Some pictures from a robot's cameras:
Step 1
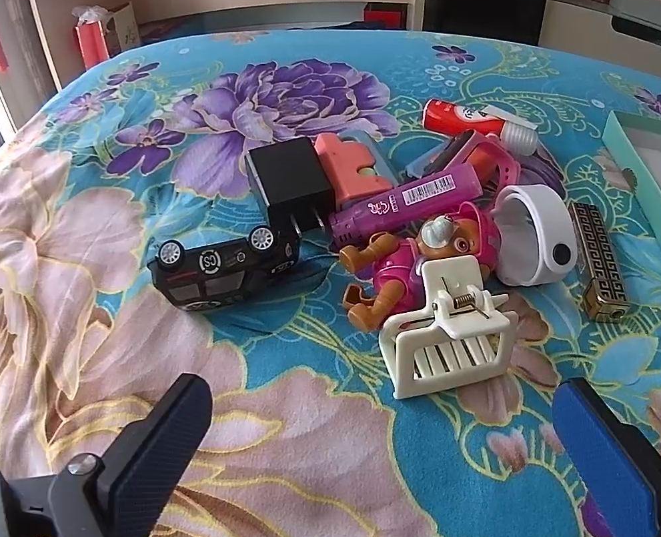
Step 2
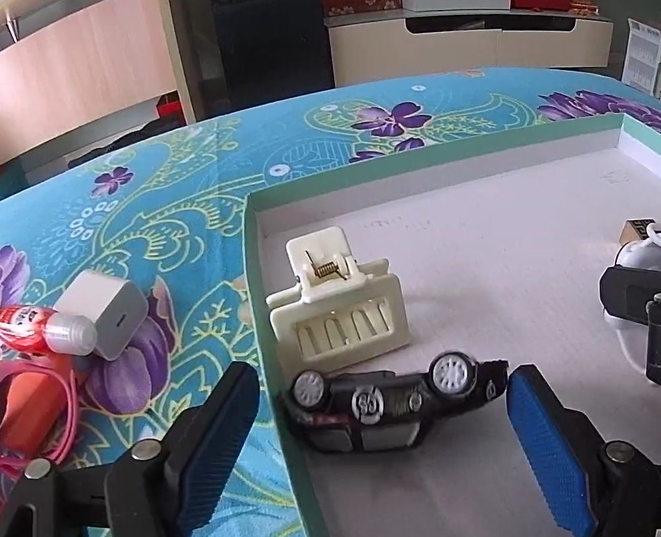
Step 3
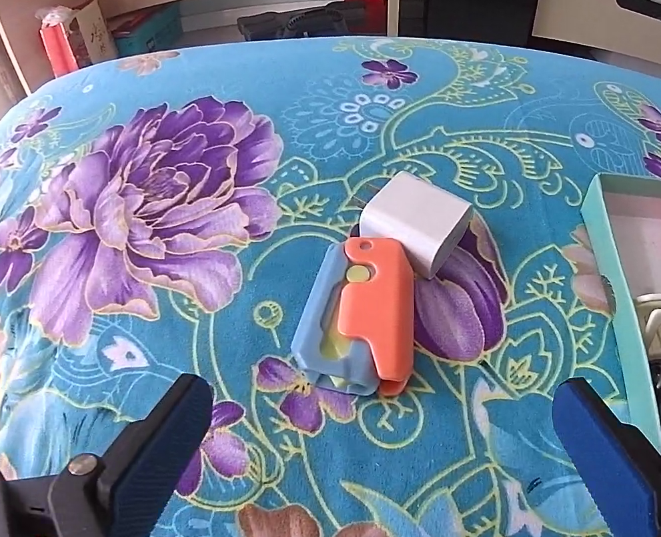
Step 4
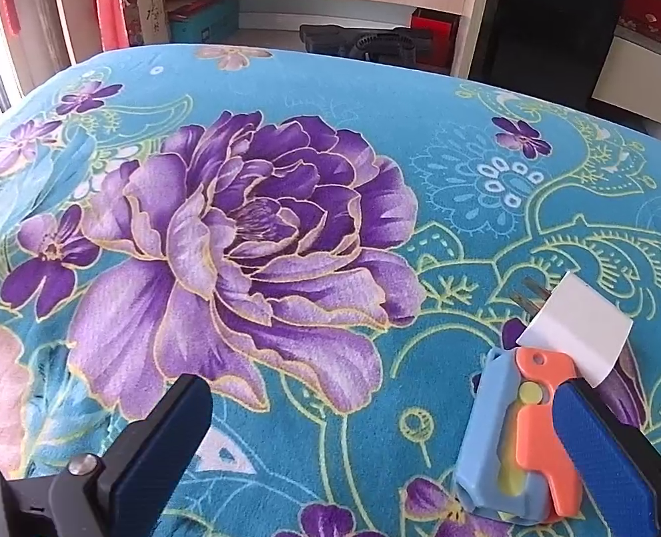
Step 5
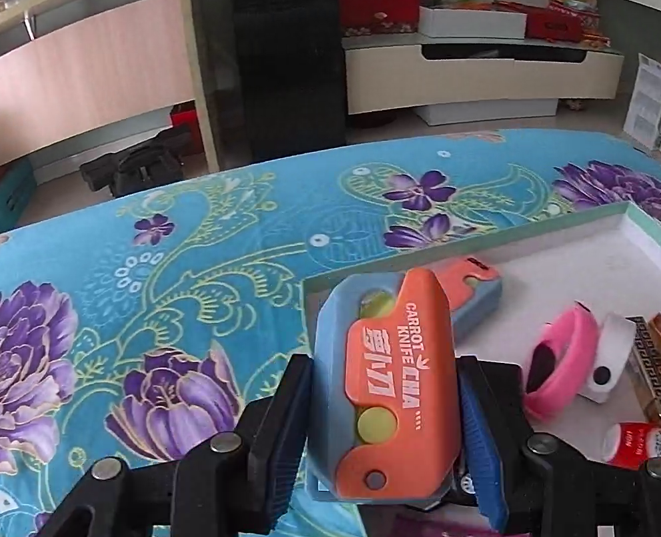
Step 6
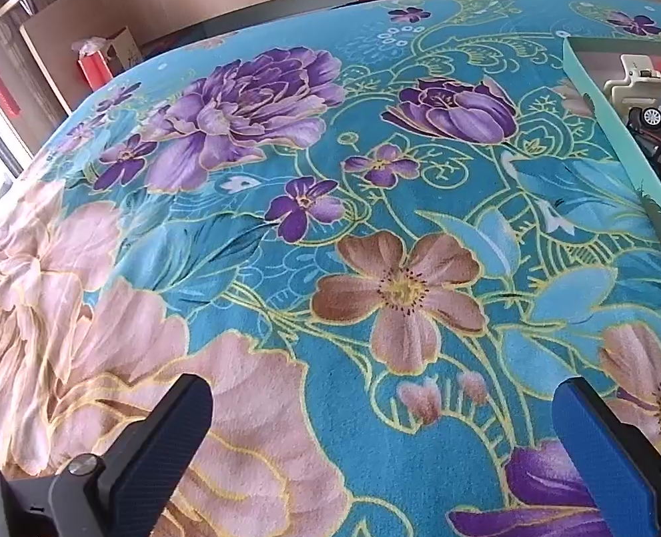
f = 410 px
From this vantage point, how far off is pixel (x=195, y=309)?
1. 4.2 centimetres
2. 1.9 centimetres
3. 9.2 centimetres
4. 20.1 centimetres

4.

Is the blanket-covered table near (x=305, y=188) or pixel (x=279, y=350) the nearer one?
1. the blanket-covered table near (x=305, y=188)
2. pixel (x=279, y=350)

2.

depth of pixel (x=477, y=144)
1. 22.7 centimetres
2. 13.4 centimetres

1.

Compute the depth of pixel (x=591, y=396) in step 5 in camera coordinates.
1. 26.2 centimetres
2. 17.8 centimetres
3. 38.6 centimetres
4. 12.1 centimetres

2.

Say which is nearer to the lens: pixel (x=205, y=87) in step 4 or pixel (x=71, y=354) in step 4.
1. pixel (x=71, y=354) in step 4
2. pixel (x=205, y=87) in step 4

1.

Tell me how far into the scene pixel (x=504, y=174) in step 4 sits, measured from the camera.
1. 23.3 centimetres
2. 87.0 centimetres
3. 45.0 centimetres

1.

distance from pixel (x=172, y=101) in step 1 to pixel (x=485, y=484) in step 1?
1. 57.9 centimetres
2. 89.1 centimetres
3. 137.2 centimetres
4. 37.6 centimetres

4.

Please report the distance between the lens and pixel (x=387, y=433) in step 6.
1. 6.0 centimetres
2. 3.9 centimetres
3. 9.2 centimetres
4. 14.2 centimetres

4.

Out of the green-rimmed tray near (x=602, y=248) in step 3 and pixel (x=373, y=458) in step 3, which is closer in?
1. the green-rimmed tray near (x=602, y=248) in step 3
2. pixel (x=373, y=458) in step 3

2.

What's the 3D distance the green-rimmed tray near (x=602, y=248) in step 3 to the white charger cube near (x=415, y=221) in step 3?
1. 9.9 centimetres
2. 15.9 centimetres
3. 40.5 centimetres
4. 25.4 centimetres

1.

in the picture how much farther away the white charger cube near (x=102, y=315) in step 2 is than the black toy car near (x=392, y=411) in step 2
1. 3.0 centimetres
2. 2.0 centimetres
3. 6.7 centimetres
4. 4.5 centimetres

3.

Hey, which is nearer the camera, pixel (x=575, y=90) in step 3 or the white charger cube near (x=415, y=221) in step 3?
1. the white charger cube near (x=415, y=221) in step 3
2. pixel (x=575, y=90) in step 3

1.

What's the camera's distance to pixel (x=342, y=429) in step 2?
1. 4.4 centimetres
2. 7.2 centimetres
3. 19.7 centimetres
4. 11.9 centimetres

4.

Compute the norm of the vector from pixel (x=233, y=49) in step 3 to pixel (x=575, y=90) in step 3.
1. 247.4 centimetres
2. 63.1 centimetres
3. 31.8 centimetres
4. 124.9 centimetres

3.

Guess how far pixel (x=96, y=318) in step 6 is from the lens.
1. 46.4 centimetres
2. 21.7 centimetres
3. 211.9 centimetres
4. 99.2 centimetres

2.

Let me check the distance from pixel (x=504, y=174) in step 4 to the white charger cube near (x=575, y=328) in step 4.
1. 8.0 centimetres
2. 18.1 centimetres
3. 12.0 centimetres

3.

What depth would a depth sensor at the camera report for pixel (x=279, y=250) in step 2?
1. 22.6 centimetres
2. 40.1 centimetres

1.

